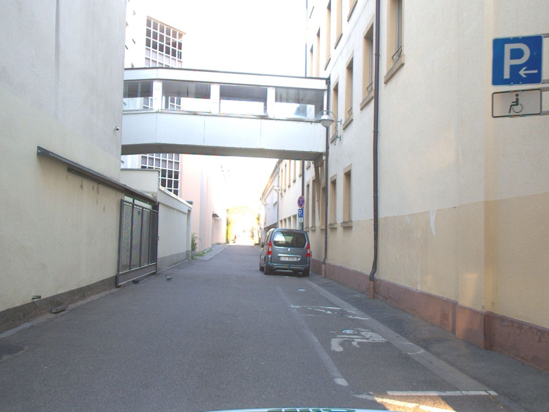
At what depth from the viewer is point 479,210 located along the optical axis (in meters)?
7.07

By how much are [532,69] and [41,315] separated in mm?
7041

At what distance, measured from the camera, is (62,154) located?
29.3ft

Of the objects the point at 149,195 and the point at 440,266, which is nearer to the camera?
the point at 440,266

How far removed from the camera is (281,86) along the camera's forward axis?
2070 cm

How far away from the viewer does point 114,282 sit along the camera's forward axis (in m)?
12.7

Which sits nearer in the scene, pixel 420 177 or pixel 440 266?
pixel 440 266

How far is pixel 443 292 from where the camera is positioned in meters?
8.55

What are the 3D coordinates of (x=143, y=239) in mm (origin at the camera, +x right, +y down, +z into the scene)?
(-3802, 926, 16127)

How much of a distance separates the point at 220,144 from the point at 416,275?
11.9m

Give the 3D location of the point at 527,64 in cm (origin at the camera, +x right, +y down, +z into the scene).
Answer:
(218, -116, 473)

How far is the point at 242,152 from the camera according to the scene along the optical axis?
21.3 m

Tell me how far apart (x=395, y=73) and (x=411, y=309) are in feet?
15.3

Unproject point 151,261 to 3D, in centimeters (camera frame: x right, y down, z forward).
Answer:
(-392, 168, 1778)

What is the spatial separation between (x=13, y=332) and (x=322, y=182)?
16.7 m

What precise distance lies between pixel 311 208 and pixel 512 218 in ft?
65.5

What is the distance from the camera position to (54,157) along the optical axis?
843cm

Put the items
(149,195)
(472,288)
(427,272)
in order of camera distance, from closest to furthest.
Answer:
1. (472,288)
2. (427,272)
3. (149,195)

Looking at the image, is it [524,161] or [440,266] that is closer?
[524,161]

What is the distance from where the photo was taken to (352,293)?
48.8 ft

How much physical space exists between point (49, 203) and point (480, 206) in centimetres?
616

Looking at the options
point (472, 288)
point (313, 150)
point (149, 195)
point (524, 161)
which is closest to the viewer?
point (524, 161)

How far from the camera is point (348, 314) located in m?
10.7
